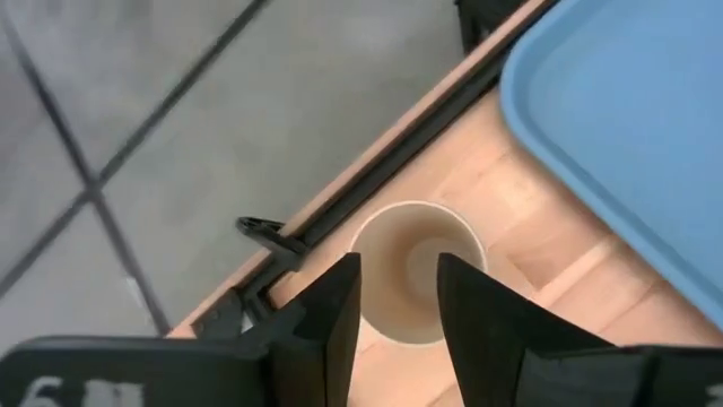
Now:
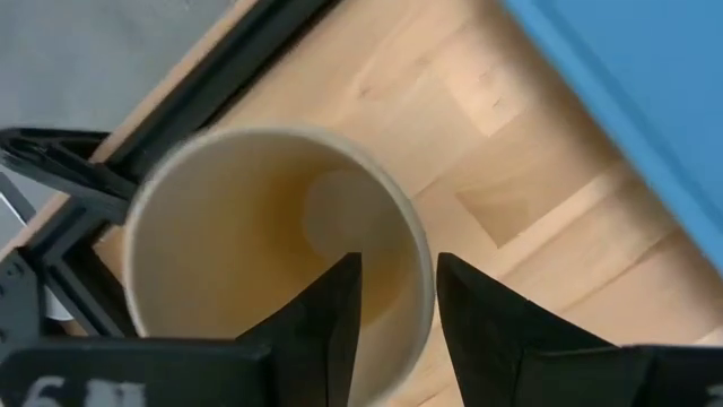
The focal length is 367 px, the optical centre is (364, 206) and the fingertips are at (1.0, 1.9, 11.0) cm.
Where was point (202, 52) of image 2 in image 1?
[358, 168]
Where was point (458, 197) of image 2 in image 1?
[507, 257]
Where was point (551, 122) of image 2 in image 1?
[564, 210]
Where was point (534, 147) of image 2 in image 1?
[555, 225]
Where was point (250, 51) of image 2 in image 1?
[380, 172]
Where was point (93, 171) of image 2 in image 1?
[285, 238]
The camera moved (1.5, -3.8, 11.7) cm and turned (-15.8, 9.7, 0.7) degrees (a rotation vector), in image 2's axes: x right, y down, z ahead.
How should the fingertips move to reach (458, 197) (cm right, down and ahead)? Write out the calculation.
Match in image 1: (507, 257)
Lens distortion: small
Corrected for the turn = (507, 257) rotated by (15.8, -9.7, -0.7) degrees = (439, 154)
Shift in y = 154 - 197 = -43 px
Pixels from centre = 154 - 206 = -52 px
Depth = (focal length * move down - pixels from centre * move ahead) / shift = (367 * (-3.8) - (-52) * 11.7) / (-43) = (-1394.6 - (-608.4)) / (-43) = -786.2 / (-43) = 18.3 cm
Right of the camera = (x - centre x) * depth / focal length = (458 - 364) * 18.3 / 367 = 4.7 cm
Down from the camera = (y - centre y) * depth / focal length = (197 - 206) * 18.3 / 367 = -0.4 cm
Offset = (right, down, depth) - fingertips = (4.7, -0.4, 18.3) - (1.0, 1.9, 11.0) = (3.7, -2.3, 7.3) cm
Is that point where the fingertips would close? no
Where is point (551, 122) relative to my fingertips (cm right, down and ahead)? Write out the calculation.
Match in image 1: (564, 210)
Lens distortion: small
Corrected for the turn = (564, 210) rotated by (15.8, -9.7, -0.7) degrees = (494, 108)
Shift in x = 494 - 551 = -57 px
Pixels from centre = 494 - 364 = 130 px
Depth = (focal length * move right - pixels from centre * move ahead) / shift = (367 * 1.5 - 130 * 11.7) / (-57) = (550.5 - 1521) / (-57) = -970.5 / (-57) = 17.0 cm
Right of the camera = (x - centre x) * depth / focal length = (551 - 364) * 17.0 / 367 = 8.7 cm
Down from the camera = (y - centre y) * depth / focal length = (122 - 206) * 17.0 / 367 = -3.9 cm
Offset = (right, down, depth) - fingertips = (8.7, -3.9, 17.0) - (1.0, 1.9, 11.0) = (7.7, -5.8, 6.0) cm
Is that point where the fingertips would close? no
